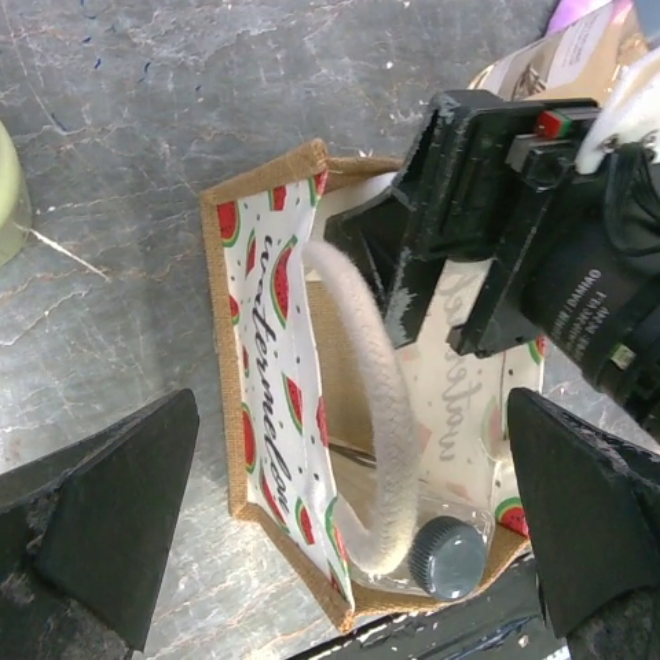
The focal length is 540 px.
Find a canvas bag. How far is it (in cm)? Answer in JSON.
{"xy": [304, 385], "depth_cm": 24.2}
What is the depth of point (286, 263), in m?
0.242
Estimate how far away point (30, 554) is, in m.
0.072
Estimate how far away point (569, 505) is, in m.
0.105
